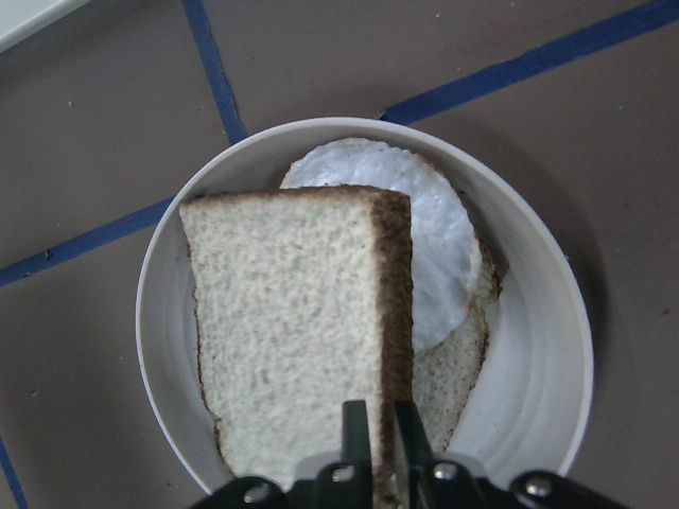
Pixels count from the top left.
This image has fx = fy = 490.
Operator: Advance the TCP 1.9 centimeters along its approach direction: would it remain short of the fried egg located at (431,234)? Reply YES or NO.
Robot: YES.
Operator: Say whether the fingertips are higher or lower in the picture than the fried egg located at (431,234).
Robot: Lower.
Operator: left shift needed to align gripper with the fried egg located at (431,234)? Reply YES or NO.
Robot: NO.
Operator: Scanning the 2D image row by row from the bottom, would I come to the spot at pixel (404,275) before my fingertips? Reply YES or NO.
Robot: NO.
